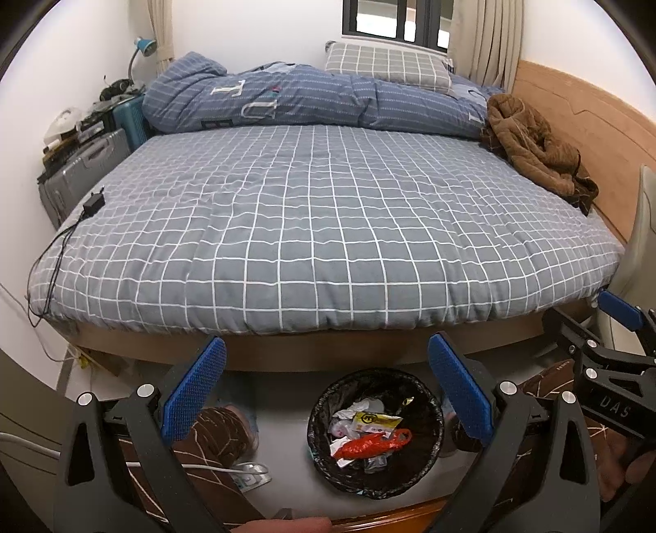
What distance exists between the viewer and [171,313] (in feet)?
1.051

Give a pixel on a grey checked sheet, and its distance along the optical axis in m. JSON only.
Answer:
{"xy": [320, 213], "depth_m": 0.443}

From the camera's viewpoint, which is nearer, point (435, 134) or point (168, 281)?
point (168, 281)

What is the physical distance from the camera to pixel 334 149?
697mm

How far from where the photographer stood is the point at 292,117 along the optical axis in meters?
0.867

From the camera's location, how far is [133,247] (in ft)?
1.159

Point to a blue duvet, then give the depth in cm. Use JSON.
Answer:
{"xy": [287, 102], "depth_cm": 81.7}

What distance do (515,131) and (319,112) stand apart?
819 millimetres

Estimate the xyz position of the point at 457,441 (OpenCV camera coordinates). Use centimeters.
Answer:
(36.0, 46.8, 49.5)

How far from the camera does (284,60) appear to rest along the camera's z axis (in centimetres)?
101.6

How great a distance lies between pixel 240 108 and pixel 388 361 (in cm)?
103.2

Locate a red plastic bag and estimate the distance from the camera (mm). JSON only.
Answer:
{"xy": [370, 445], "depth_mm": 486}

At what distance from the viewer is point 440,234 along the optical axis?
40.2cm

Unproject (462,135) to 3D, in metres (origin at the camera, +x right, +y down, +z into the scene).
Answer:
(0.647, -0.633, 0.942)

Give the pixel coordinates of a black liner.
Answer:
(324,450)

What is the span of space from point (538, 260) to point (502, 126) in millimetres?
762

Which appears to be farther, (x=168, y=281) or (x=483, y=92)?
(x=483, y=92)

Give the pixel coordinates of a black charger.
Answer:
(94, 203)

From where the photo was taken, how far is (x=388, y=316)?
33.4cm

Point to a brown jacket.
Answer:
[537,148]

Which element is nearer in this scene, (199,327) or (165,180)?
(199,327)

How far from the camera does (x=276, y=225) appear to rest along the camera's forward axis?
412 mm

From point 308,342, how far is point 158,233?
0.335 metres
